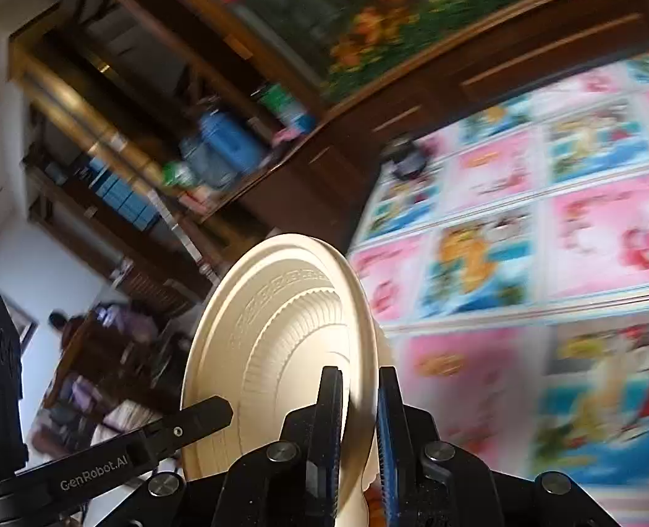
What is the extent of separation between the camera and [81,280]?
424.4cm

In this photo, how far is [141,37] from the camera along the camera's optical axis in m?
3.113

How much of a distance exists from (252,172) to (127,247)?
2436 millimetres

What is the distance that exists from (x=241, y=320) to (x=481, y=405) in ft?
0.640

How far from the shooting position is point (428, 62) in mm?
1107

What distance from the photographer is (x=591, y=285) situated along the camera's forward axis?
251mm

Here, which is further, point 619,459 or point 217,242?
point 217,242

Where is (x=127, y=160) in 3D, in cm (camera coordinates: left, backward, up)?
(118.8, -201.9, 63.0)

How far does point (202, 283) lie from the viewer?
12.455 feet

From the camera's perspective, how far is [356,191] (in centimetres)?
162.0

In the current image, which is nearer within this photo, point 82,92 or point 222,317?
point 222,317

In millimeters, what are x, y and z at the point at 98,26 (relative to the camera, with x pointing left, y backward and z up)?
(2332, -2800, 2428)

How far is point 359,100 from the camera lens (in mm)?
1320

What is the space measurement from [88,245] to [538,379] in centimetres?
520.1

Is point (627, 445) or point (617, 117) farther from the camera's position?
point (617, 117)

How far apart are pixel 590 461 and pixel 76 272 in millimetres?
5293

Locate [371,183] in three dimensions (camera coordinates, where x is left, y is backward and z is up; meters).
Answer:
(-0.084, -0.676, 0.146)

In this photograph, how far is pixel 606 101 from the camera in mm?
348

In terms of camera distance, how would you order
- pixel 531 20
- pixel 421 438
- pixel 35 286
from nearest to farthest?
pixel 421 438, pixel 531 20, pixel 35 286

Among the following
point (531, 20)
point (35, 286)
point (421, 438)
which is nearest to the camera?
point (421, 438)

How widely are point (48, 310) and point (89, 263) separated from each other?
83.1cm

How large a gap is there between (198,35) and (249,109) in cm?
42.7

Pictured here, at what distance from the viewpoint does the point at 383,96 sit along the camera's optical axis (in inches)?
50.48
